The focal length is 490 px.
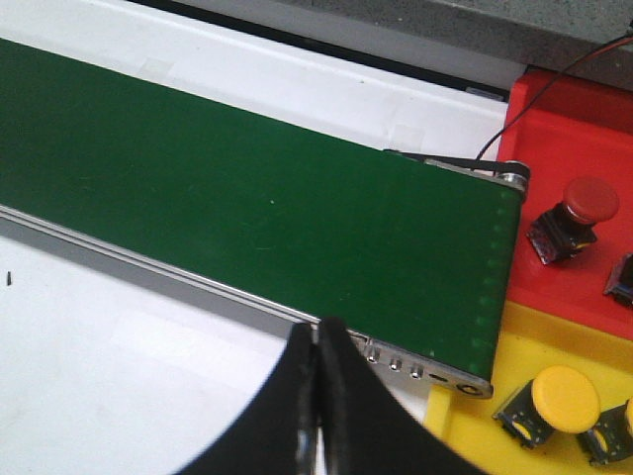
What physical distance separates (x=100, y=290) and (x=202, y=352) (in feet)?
0.332

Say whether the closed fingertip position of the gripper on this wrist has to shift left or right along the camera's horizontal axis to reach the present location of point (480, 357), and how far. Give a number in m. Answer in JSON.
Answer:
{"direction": "right", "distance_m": 0.100}

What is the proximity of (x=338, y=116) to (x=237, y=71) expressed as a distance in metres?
0.124

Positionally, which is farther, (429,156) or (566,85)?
(566,85)

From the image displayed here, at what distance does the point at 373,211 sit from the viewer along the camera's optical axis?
35.6cm

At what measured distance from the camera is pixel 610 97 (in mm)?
460

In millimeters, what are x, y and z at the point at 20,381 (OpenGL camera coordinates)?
(-214, -113, -359)

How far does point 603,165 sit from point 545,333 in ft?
0.645

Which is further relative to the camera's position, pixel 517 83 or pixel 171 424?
pixel 517 83

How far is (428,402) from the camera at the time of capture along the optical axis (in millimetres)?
330

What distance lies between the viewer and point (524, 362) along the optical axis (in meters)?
0.369

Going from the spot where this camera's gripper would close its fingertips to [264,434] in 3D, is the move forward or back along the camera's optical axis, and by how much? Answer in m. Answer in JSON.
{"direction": "back", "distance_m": 0.047}

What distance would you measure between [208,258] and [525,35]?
0.337 metres

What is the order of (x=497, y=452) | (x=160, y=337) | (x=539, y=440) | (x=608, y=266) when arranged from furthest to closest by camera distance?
(x=608, y=266) → (x=160, y=337) → (x=497, y=452) → (x=539, y=440)

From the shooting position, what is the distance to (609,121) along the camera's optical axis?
0.479 m

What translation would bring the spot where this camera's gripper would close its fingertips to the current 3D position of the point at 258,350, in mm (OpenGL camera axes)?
(-45, -63, -257)

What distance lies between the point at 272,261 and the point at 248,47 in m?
0.309

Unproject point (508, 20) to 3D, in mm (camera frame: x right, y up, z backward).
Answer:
(171, 180, -429)

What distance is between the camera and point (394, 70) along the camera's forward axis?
53.0cm

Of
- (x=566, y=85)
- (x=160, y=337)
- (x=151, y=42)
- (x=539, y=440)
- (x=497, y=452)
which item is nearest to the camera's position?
(x=539, y=440)

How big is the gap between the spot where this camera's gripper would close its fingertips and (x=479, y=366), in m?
0.215

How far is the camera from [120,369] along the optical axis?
36.5 cm

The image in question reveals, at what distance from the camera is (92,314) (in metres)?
0.386

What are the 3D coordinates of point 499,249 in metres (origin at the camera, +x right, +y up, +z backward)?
(0.130, -0.016, -0.341)

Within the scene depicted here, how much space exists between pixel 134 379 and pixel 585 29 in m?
0.467

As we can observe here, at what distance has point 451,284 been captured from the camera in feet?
1.074

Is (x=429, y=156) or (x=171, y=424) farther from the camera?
(x=429, y=156)
